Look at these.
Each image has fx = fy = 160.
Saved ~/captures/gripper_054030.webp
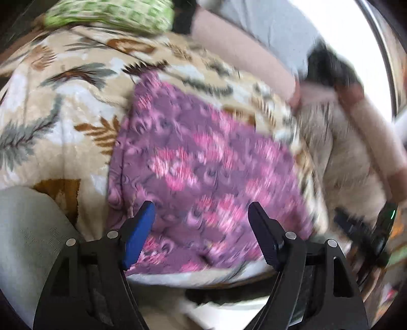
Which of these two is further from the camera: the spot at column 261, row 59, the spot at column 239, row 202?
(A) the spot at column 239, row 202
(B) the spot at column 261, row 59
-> (B) the spot at column 261, row 59
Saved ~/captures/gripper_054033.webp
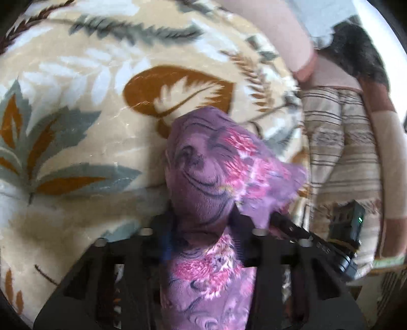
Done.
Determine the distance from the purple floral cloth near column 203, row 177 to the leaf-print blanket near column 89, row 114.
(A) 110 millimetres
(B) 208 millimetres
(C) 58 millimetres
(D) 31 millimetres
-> (A) 110 millimetres
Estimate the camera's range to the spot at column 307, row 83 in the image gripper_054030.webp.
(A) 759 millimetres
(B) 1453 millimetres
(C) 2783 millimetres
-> (A) 759 millimetres
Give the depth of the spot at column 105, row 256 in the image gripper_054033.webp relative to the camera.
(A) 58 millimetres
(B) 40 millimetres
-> (A) 58 millimetres
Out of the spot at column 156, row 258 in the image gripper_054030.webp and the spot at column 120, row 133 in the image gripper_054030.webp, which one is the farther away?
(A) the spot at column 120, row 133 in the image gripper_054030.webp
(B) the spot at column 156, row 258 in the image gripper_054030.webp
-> (A) the spot at column 120, row 133 in the image gripper_054030.webp
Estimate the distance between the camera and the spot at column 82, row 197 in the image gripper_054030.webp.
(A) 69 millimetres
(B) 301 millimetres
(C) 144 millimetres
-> (C) 144 millimetres
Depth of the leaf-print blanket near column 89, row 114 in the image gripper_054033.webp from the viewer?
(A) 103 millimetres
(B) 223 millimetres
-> (A) 103 millimetres
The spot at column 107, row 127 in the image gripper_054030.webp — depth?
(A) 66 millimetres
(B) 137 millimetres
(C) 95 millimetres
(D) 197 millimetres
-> (D) 197 millimetres
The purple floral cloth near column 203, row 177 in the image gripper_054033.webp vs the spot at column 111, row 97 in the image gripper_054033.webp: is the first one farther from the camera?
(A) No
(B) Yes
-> (A) No
